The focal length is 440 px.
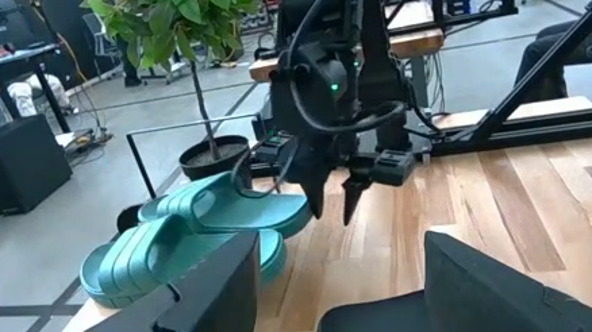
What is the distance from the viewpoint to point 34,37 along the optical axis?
4.600 m

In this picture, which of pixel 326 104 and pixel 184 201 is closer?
pixel 326 104

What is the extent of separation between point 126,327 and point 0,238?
153.01 inches

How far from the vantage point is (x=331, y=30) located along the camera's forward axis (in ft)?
1.349

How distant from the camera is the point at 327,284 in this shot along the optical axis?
54.2 cm

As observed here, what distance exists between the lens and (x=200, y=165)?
0.739 metres

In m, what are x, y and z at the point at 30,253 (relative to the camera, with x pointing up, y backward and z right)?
(-0.586, -2.950, -1.779)

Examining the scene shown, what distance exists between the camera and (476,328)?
74 millimetres

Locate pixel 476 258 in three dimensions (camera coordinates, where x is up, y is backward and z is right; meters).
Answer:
(-0.018, -0.084, 0.035)

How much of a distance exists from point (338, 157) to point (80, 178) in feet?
13.397

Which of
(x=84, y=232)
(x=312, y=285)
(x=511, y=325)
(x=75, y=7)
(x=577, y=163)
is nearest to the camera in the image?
(x=511, y=325)

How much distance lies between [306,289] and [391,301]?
0.128 meters

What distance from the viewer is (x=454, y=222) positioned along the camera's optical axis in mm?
597

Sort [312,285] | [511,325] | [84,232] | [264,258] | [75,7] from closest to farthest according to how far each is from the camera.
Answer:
[511,325] < [264,258] < [312,285] < [84,232] < [75,7]

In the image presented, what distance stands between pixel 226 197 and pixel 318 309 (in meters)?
0.212

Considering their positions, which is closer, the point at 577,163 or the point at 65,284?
the point at 577,163

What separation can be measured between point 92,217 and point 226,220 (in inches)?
118.04

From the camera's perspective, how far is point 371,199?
702 millimetres

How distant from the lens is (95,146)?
15.844ft

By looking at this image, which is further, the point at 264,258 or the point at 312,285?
the point at 312,285

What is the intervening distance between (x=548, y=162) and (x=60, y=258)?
9.458 ft

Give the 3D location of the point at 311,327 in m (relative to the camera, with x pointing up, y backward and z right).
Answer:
(-0.180, -0.484, 0.018)

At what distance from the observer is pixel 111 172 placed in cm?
403.7
